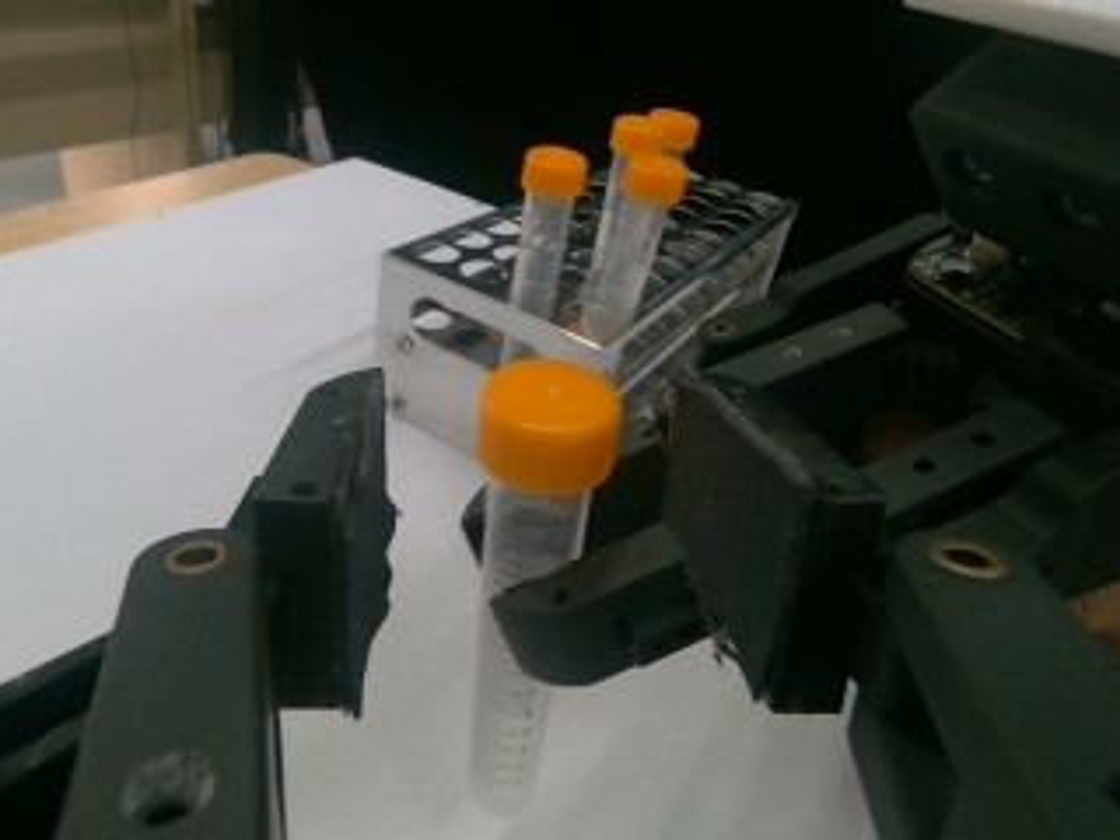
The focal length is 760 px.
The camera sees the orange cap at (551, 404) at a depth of 0.112 m.
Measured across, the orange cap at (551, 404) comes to 0.020 m.
